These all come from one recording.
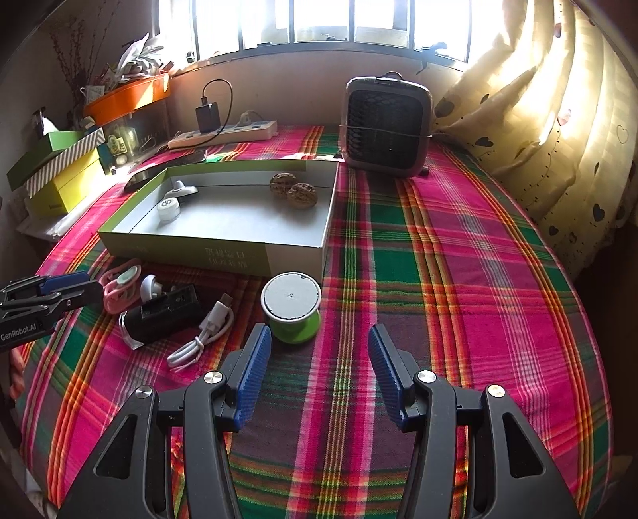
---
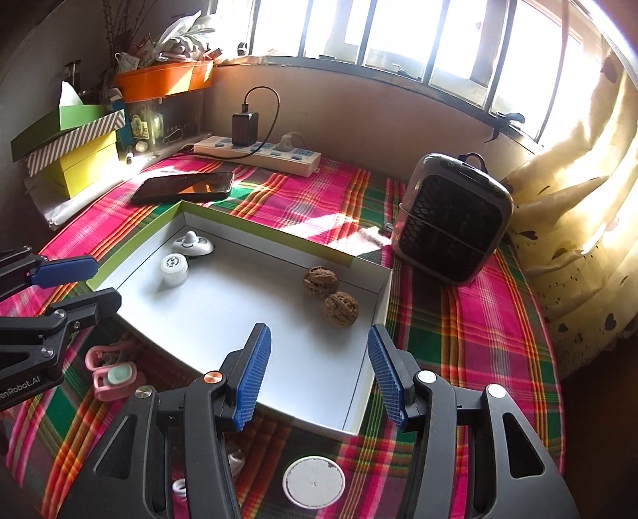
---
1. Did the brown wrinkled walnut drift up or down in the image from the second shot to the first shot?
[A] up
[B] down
[A] up
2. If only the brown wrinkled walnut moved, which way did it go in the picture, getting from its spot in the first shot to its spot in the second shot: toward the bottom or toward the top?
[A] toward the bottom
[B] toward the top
[A] toward the bottom
